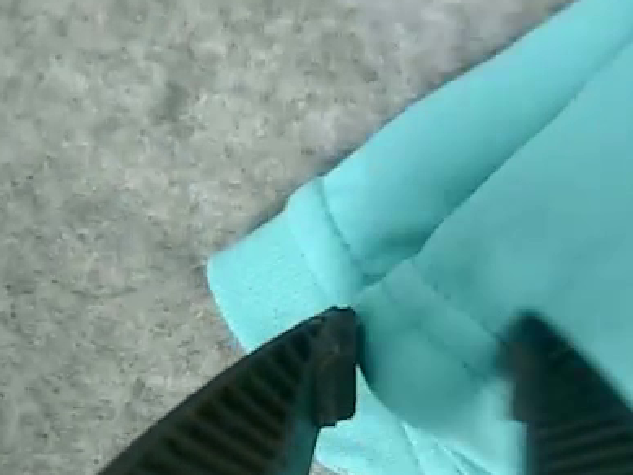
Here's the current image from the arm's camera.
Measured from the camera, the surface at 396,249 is 13.6 cm away.
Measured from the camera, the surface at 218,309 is 16.0 cm away.
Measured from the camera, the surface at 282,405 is 10.8 cm away.
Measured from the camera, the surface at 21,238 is 16.0 cm away.
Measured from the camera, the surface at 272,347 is 12.0 cm away.
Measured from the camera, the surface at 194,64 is 14.0 cm away.
